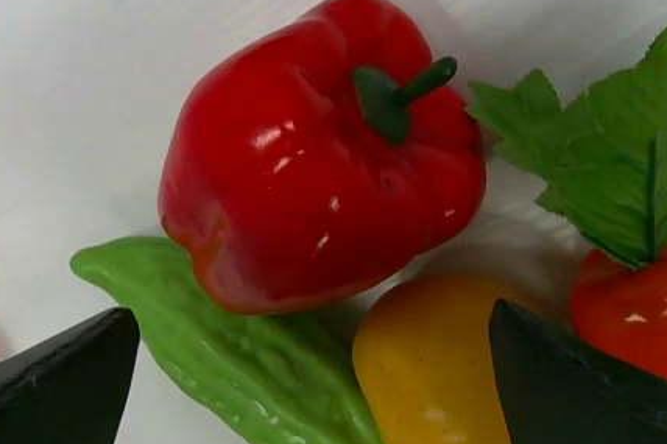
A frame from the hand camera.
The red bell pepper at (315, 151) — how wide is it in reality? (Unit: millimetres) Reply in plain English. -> From the image, the width of the red bell pepper at (315, 151) is estimated at 87 millimeters.
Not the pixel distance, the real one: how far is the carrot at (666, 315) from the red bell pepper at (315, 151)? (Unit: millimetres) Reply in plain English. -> The distance of the carrot at (666, 315) from the red bell pepper at (315, 151) is about 96 millimeters.
